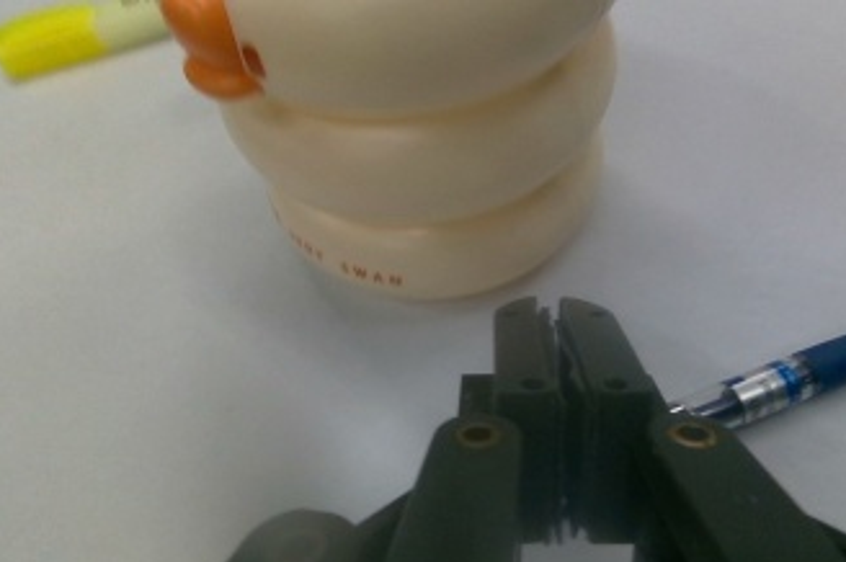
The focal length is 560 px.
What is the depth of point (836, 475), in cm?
13.5
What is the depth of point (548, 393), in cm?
7.7
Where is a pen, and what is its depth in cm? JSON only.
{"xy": [842, 351], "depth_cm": 14.3}
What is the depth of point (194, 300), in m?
0.17
